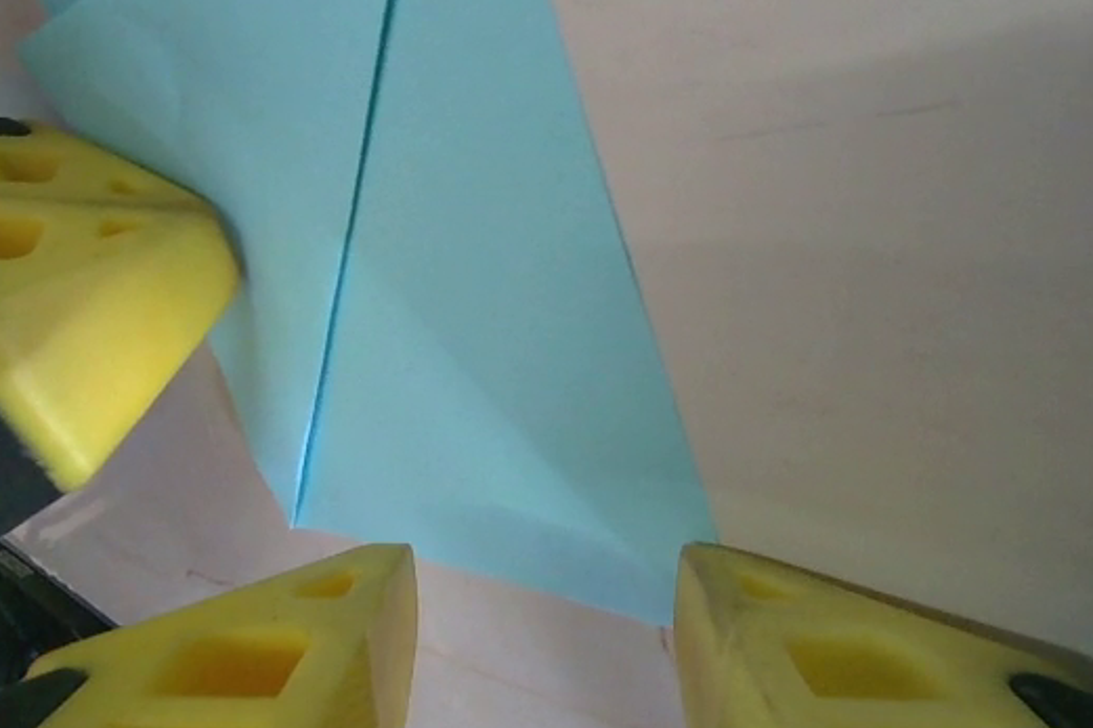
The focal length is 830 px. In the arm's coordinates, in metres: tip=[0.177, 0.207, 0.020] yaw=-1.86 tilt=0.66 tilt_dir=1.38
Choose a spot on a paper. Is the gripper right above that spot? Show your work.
Paper: at (439, 353)
Going straight down, the gripper lands at: (596, 533)
Offset right in the image ≈ -0.024 m
Offset up in the image ≈ 0.016 m
Image right, in the arm's axes = (cos(yaw), sin(yaw)) = (cos(-1.86), sin(-1.86)) = (-0.285, -0.958)
Image up, in the arm's axes = (-sin(yaw), cos(yaw)) = (0.958, -0.285)
Move = offset right * image right + offset up * image up = -0.024 * (-0.285, -0.958) + 0.016 * (0.958, -0.285) = (0.022, 0.018) m
Goal = tip + move = (0.177, 0.207) + (0.022, 0.018) = (0.199, 0.225) m
Distance to move = sqrt(0.022^2 + 0.018^2) = 0.028 m
Lined up (within 0.02 m)? 0.028 >= 0.02, so no
